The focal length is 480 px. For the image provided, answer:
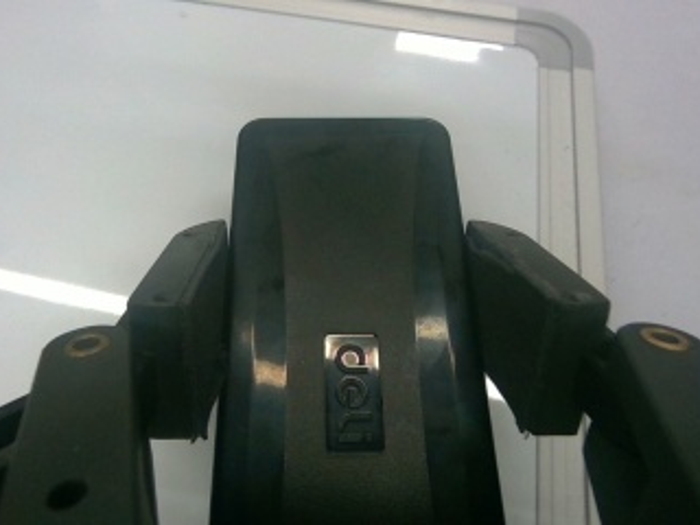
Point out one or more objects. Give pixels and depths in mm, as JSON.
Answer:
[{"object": "black eraser", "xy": [344, 272], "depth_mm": 86}, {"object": "whiteboard", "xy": [68, 132], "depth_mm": 144}]

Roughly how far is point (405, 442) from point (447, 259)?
0.033 m

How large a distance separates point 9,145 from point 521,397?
159mm

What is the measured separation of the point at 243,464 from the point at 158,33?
0.152 metres

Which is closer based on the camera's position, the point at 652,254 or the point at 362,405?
the point at 362,405

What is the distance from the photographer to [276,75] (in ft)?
0.516

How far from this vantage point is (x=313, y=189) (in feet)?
0.305

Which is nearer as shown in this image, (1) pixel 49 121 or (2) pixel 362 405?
(2) pixel 362 405

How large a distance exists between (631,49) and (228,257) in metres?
0.177

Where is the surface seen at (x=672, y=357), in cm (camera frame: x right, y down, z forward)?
(4.3, 1.3, 6.8)

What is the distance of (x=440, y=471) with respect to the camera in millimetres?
74

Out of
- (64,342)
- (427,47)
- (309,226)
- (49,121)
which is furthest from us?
(427,47)

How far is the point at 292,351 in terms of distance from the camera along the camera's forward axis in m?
0.079

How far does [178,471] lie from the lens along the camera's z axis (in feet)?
0.342

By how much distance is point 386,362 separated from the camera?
0.079m

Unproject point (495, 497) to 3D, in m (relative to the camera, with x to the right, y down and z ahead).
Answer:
(0.022, 0.036, 0.075)

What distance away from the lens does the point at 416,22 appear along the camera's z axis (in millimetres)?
169

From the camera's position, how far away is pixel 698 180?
0.162m
